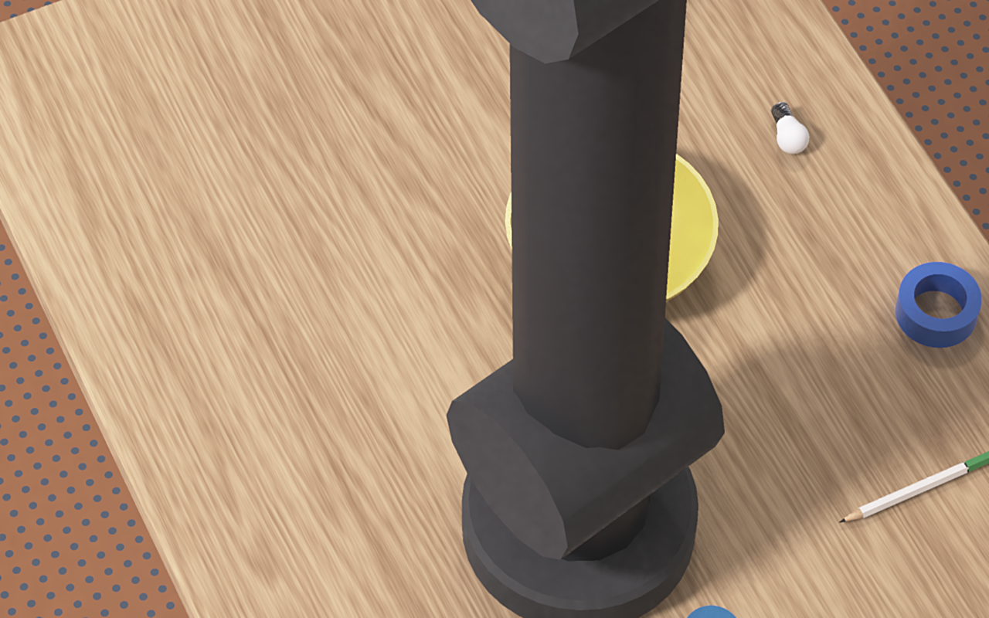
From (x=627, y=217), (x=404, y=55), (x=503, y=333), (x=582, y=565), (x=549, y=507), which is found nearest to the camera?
(x=627, y=217)

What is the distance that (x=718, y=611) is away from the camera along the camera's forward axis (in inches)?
59.20

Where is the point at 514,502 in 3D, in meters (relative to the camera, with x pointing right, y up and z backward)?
(0.011, -0.105, -1.574)

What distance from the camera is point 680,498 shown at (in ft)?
5.442

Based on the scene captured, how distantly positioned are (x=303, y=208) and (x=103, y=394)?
17.7 cm

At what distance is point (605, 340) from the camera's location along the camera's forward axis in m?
1.445

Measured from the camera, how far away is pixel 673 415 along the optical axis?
5.088ft

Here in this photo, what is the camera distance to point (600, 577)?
64.23 inches

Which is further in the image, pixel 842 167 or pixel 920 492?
pixel 842 167

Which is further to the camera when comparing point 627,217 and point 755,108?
point 755,108

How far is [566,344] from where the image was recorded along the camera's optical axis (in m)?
1.451

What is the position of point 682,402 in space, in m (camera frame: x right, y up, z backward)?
(0.101, -0.050, -1.552)

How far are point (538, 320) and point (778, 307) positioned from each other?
0.357 m

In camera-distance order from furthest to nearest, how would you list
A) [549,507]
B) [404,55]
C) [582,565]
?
[404,55]
[582,565]
[549,507]

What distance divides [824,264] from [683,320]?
9.7 centimetres

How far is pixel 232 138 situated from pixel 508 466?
1.263 ft

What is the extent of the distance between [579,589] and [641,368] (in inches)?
7.57

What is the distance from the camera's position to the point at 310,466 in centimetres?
170.8

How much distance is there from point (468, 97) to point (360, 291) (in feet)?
0.529

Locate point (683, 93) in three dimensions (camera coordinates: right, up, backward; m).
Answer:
(0.121, 0.138, -1.857)

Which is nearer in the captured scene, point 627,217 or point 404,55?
point 627,217

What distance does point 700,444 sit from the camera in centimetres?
157.3

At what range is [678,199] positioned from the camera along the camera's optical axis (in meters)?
1.787
